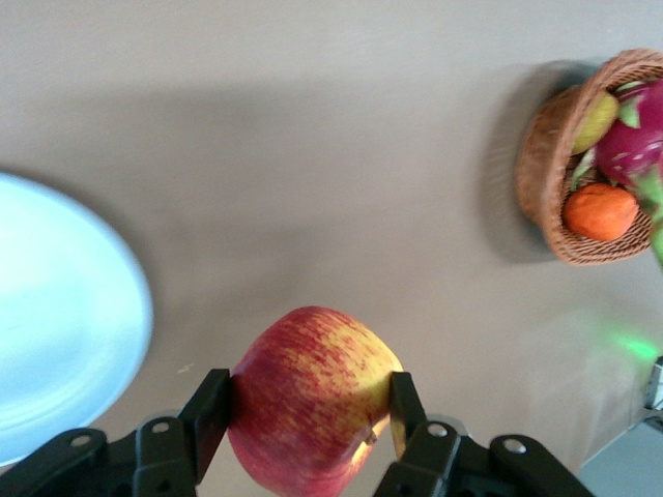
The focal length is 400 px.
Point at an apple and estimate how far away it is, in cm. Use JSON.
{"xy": [309, 416], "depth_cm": 13.0}
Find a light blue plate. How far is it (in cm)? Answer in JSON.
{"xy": [75, 290], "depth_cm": 27.2}
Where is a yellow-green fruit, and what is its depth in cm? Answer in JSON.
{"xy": [602, 116], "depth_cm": 41.3}
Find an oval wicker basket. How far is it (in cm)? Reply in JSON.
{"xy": [546, 165], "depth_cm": 41.3}
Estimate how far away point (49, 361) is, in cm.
27.7
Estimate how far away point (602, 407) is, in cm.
85.8
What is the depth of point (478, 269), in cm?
49.6
